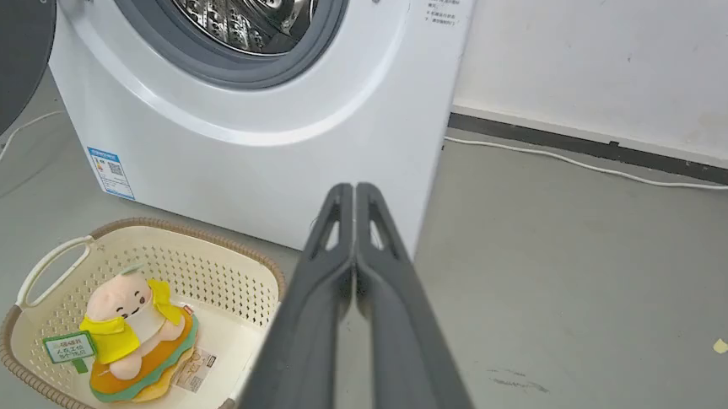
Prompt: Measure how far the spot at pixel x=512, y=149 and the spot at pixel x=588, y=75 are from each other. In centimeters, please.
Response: Around 23.4 centimetres.

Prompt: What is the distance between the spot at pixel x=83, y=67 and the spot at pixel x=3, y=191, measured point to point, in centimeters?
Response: Around 44.9 centimetres.

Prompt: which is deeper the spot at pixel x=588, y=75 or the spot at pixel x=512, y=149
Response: The spot at pixel x=512, y=149.

